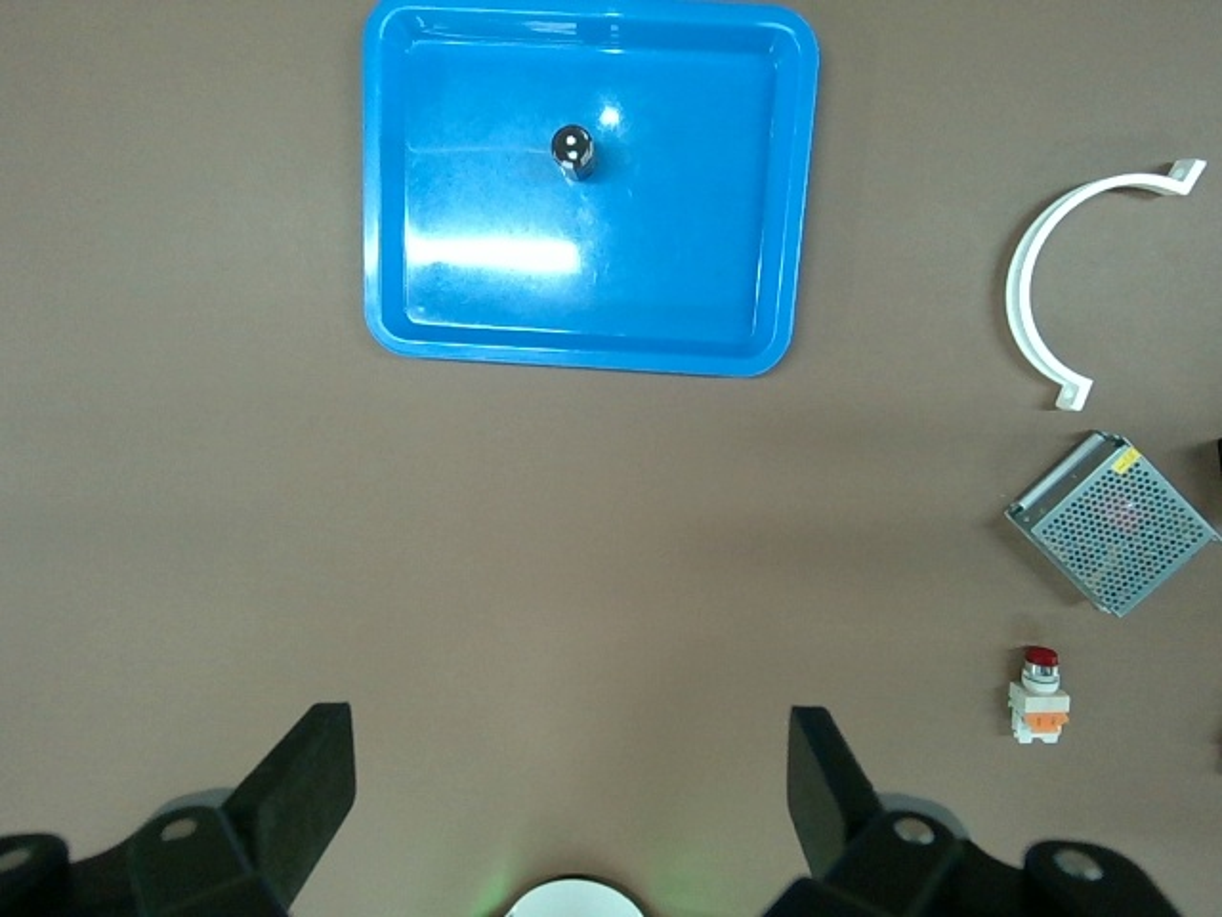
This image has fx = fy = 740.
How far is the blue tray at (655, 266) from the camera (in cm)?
55.6
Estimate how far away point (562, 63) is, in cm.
56.1
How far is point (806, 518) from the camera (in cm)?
62.3
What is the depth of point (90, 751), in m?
0.69
